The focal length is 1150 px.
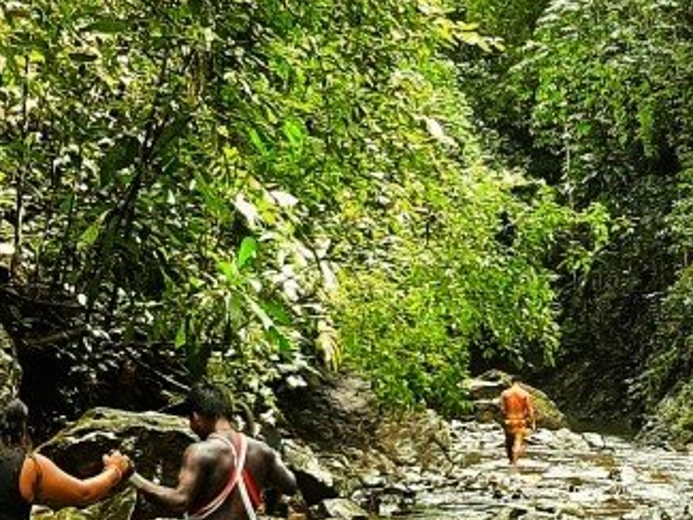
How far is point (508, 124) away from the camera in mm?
35650

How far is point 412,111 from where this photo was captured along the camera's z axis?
603cm

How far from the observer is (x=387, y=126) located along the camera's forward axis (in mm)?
6420

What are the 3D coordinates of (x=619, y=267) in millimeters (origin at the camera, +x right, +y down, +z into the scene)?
(7364, 201, 30803)

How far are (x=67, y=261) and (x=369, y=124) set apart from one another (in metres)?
2.80

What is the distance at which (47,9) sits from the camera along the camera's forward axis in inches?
200

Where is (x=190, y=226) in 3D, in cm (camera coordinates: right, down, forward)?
(-72, -15, 538)

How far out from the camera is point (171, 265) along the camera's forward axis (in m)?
5.27

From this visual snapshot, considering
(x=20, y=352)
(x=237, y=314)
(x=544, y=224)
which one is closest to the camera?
(x=237, y=314)

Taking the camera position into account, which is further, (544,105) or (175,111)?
(544,105)

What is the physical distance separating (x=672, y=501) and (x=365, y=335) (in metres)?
4.17

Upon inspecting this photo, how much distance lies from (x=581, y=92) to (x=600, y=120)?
1.11 meters

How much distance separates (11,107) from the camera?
7.05m

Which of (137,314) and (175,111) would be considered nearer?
(175,111)

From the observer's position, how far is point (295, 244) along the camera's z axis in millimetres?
4697

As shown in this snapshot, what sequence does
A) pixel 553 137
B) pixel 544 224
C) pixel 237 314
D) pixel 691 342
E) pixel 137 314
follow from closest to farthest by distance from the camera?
pixel 237 314, pixel 137 314, pixel 544 224, pixel 691 342, pixel 553 137

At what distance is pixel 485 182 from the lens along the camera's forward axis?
16773 millimetres

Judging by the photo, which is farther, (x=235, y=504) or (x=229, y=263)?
(x=235, y=504)

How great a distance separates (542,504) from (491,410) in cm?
1485

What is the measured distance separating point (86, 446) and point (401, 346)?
6.88m

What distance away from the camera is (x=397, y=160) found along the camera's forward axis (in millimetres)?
6325

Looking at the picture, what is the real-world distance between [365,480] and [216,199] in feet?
36.7

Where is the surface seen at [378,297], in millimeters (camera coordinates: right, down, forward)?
(383, 447, 13686)
